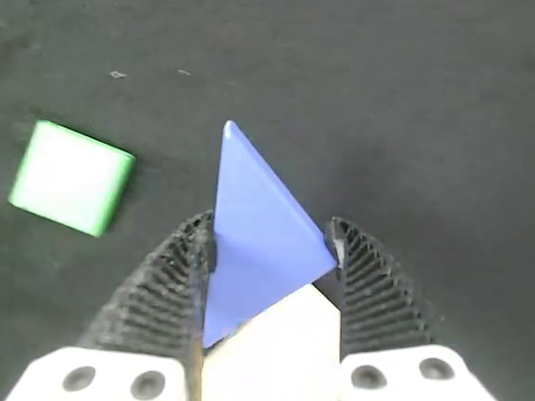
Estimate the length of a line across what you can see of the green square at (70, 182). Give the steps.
True span ≈ 3.6 cm
Endpoints: (55, 221), (88, 136)
Span in the image = √((88 - 55)² + (221 - 136)²) = 91 px
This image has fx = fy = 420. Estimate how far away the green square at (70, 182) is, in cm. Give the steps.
Depth = focal length · true span / span in the image = 420 · 3.6 / 91 = 16.6 cm
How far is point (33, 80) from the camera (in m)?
0.165
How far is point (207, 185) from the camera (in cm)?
17.7
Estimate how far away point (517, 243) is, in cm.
19.1
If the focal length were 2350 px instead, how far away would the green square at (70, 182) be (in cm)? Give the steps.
Depth = focal length · true span / span in the image = 2350 · 3.6 / 91 = 93.0 cm
